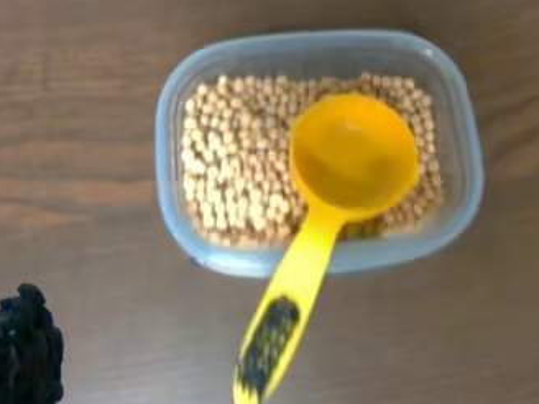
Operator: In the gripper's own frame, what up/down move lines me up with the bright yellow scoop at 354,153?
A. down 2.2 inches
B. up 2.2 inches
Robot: A. down 2.2 inches
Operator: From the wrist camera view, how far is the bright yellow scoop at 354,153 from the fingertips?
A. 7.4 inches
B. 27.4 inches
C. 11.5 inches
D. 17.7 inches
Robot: A. 7.4 inches
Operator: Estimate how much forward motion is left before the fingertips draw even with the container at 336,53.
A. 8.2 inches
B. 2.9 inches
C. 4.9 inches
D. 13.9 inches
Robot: A. 8.2 inches
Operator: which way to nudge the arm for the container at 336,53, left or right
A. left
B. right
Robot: B. right
